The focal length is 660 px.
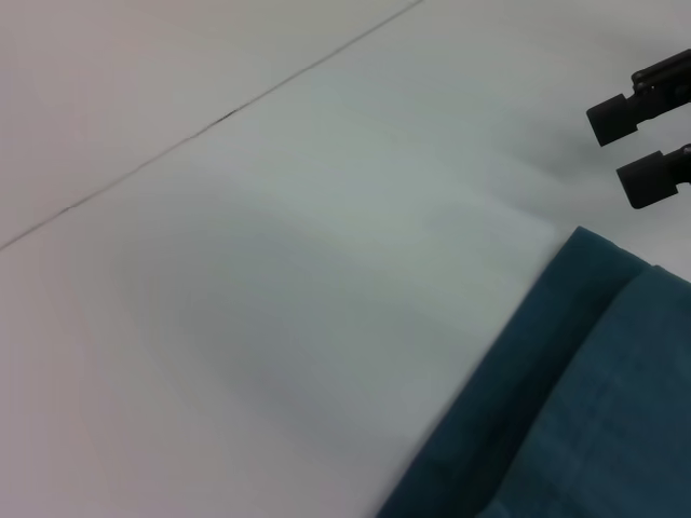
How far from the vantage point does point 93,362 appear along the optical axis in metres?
0.266

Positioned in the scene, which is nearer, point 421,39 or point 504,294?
point 504,294

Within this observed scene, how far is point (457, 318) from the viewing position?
302 mm

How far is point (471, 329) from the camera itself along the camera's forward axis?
29.8cm

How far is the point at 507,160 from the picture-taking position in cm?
39.2

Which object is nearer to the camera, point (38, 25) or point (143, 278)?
point (143, 278)

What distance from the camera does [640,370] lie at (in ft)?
0.810

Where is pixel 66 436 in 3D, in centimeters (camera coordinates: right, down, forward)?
(-10.0, 6.4, 24.3)

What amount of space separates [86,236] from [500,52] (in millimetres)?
325

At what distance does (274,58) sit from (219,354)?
0.245 meters

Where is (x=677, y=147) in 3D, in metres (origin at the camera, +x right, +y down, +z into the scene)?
(0.215, -0.074, 0.421)

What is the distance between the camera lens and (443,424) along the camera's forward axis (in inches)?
10.17

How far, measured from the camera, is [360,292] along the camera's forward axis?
30.7cm

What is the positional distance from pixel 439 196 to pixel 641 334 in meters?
0.138

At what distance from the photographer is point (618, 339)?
256 millimetres

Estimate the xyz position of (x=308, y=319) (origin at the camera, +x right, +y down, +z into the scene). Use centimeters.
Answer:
(-1.3, 2.5, 29.3)

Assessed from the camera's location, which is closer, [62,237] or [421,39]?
[62,237]

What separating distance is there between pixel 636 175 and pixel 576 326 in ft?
0.247

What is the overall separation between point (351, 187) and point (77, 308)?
15.4 centimetres

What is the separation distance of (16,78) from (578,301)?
342 millimetres

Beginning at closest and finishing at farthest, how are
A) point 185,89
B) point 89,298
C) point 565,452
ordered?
point 565,452
point 89,298
point 185,89

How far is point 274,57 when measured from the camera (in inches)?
17.56

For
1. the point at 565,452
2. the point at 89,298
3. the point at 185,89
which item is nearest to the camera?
the point at 565,452
